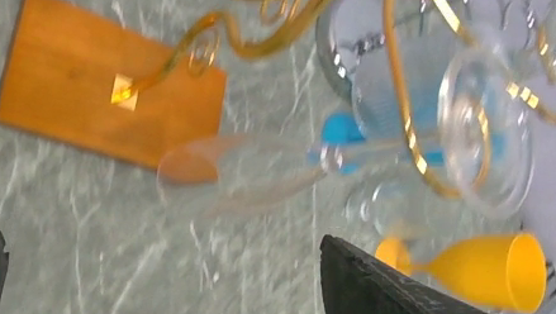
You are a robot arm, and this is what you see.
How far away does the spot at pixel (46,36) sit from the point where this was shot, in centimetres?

44.2

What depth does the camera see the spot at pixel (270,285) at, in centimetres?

59.8

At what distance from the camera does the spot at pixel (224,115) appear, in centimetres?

58.5

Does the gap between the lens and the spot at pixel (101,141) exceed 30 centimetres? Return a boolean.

true

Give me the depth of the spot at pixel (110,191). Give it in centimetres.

48.6

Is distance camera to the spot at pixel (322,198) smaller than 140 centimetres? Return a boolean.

true

